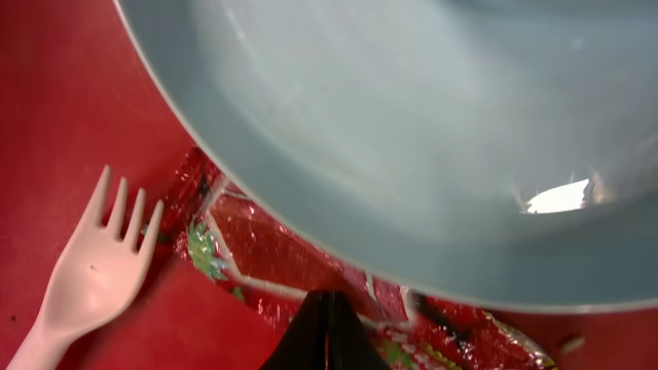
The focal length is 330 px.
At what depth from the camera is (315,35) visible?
3.25 inches

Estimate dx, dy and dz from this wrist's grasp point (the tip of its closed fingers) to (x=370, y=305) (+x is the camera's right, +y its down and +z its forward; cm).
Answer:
(1.3, 0.0, 0.1)

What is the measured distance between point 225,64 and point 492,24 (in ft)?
0.213

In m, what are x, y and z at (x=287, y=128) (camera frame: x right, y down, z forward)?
(-0.010, -0.014, 0.084)

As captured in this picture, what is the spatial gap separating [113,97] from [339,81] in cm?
6.3

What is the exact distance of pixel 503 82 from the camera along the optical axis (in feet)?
0.266

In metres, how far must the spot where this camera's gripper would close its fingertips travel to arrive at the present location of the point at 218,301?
0.033

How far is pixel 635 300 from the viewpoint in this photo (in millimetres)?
70

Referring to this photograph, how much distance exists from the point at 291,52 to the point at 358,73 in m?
0.018

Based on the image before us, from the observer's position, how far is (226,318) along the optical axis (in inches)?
3.97

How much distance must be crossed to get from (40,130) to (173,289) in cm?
6.0

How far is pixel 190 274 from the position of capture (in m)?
0.099

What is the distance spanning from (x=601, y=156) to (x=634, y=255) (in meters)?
0.024

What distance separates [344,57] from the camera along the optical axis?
0.272 ft

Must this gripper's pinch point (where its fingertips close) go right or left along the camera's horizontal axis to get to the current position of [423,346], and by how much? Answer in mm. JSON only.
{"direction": "right", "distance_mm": 29}

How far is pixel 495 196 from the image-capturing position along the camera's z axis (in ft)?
0.273

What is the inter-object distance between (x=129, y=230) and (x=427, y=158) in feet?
0.277

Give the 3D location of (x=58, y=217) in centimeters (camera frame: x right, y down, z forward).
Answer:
(-8.1, 1.0, 9.9)

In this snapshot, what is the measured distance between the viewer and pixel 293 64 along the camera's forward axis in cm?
8.4

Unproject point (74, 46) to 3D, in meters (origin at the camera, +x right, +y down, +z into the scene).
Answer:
(-0.069, -0.038, 0.091)

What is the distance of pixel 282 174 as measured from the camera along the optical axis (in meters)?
0.079
